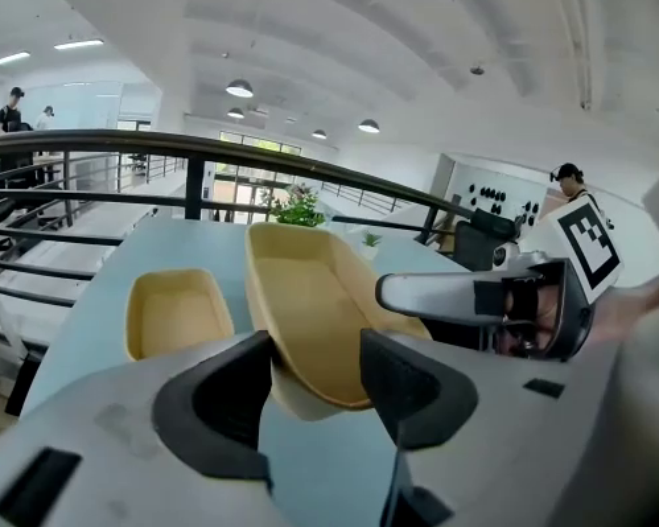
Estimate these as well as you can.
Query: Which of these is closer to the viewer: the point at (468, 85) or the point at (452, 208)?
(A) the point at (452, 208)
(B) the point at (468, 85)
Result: A
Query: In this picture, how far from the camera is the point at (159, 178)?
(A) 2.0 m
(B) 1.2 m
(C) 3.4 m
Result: C
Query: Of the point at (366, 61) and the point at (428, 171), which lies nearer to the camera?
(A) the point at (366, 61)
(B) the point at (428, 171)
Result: A
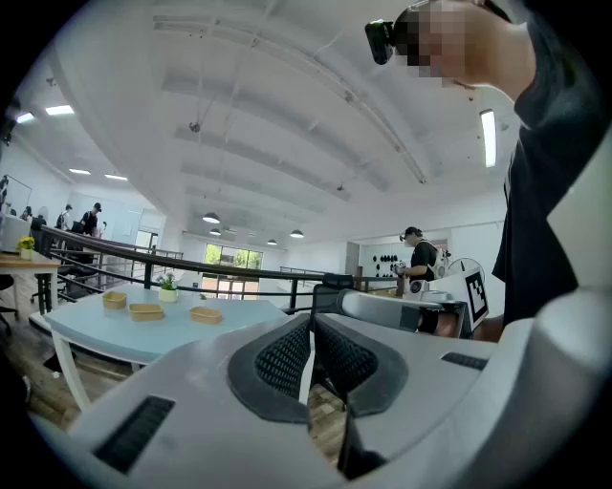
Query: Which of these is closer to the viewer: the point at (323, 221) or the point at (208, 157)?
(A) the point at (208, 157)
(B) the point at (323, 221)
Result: A
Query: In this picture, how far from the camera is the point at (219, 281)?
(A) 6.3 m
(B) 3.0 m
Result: A
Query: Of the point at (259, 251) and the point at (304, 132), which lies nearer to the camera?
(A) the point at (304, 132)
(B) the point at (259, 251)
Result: A
